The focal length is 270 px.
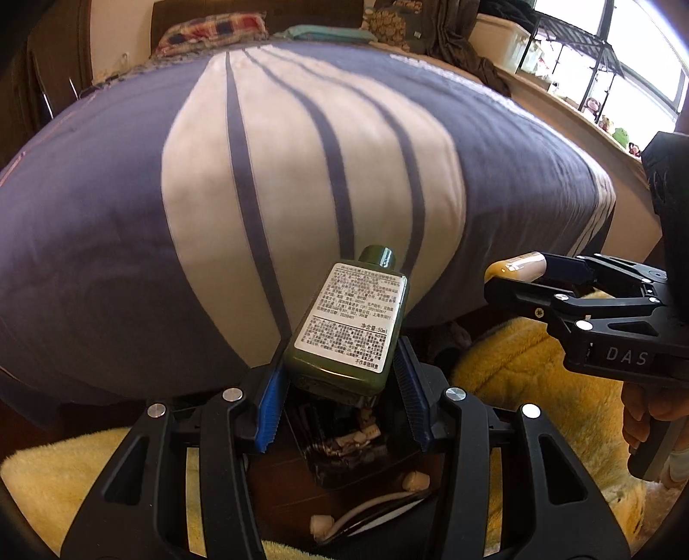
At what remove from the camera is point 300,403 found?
18.99 inches

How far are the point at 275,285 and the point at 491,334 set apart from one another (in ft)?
1.39

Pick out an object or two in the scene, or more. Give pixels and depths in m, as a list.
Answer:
- green bottle (351, 321): 0.105 m

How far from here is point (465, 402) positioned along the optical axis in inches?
2.64

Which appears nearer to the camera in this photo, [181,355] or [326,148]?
[326,148]

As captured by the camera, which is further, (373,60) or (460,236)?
(373,60)

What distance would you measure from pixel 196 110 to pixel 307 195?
136 mm

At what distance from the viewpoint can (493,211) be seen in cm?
19.9

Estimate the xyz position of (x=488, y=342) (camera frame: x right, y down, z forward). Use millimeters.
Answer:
(251, 114, 410)

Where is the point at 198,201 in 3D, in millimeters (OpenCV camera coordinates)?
(-80, -41, 124)

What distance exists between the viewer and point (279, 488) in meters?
0.38

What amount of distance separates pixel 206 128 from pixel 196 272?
95 millimetres

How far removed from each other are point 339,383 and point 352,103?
19.3 centimetres

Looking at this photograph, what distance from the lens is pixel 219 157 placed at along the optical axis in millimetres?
127

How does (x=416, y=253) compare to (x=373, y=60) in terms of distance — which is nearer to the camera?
(x=416, y=253)

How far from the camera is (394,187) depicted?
0.16m

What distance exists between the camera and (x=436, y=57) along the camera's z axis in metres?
1.07

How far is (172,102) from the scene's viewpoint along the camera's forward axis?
185 millimetres
